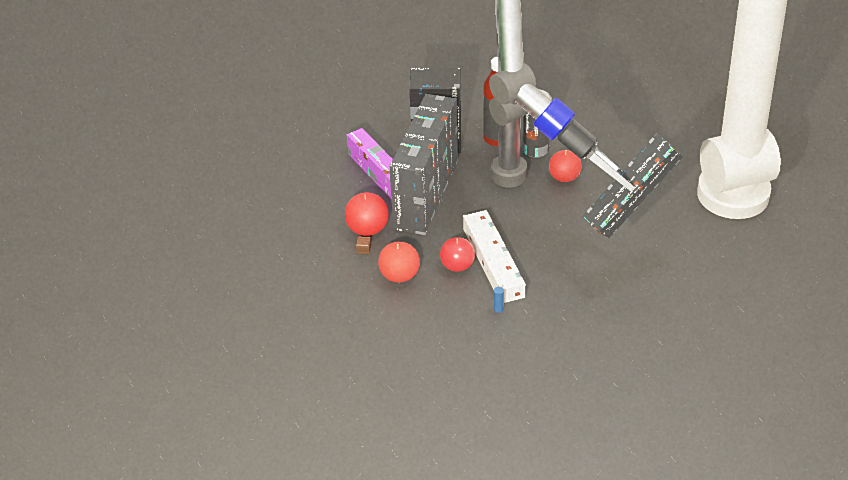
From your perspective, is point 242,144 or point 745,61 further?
point 242,144

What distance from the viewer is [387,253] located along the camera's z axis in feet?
7.079

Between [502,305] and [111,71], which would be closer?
[502,305]

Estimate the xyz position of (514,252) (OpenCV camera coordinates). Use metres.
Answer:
(0.165, 0.023, 2.238)

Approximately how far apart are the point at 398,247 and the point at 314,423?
361 mm

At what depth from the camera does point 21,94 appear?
2.636m

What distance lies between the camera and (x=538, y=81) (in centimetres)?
260.8

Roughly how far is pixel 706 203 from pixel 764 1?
433 mm

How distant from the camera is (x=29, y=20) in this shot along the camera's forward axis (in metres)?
2.841

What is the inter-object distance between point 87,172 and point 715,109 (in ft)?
4.196

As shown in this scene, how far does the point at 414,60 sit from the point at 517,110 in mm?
496

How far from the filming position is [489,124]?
2.427 metres

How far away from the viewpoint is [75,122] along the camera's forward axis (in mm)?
2559

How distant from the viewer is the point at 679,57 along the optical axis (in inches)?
104.45

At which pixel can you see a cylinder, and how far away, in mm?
(498, 299), 2109 mm

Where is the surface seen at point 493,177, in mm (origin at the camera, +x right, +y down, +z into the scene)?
(134, -121, 2367)

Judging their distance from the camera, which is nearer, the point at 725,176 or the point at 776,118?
the point at 725,176

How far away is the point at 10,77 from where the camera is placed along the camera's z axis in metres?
2.682
